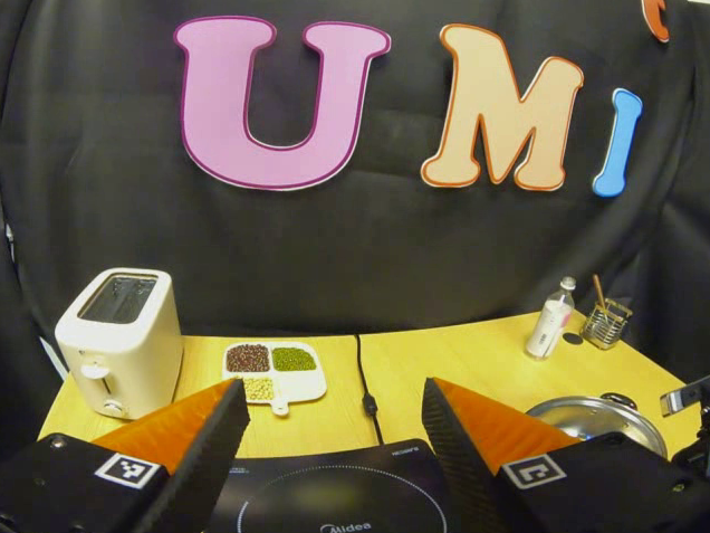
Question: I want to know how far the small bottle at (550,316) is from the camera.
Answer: 58.6 centimeters.

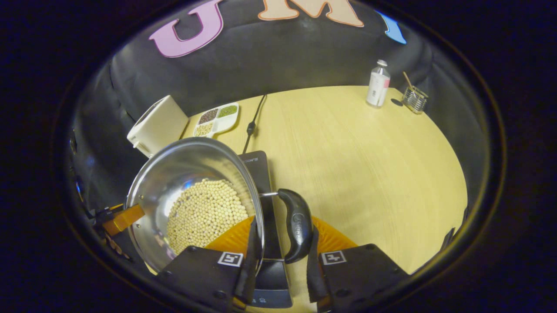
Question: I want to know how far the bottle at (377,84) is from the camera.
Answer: 26.7 centimeters.

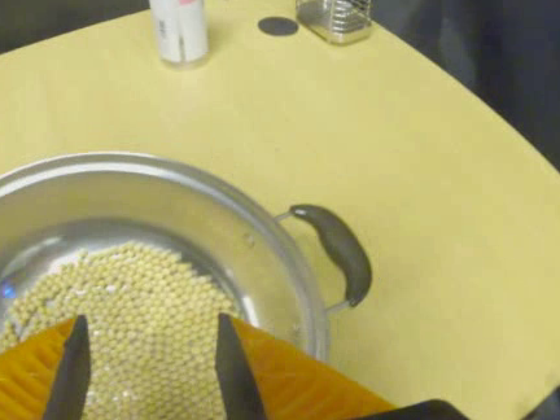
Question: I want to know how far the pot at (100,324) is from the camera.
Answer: 24.9 centimeters.

